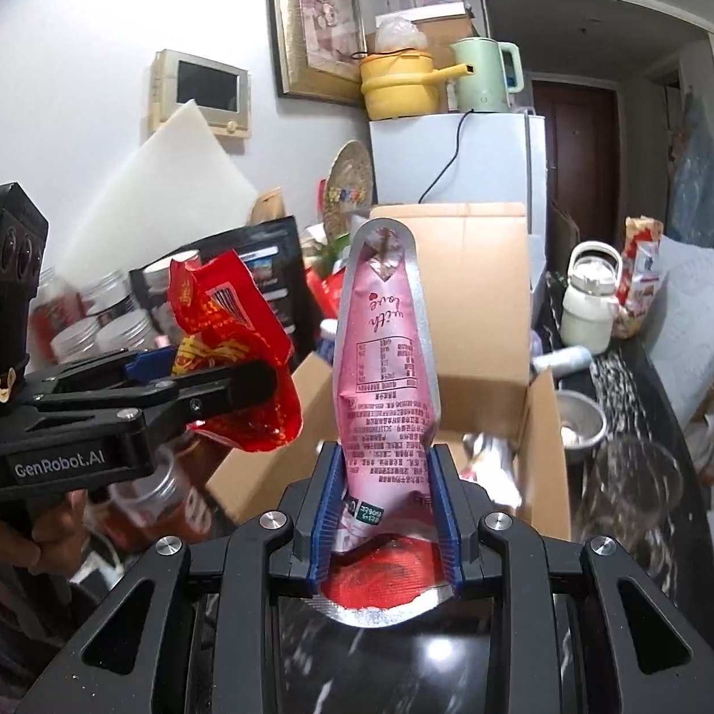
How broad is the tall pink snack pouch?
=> 0.036 meters
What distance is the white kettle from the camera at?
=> 0.503 meters
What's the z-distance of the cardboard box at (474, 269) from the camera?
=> 0.424 meters
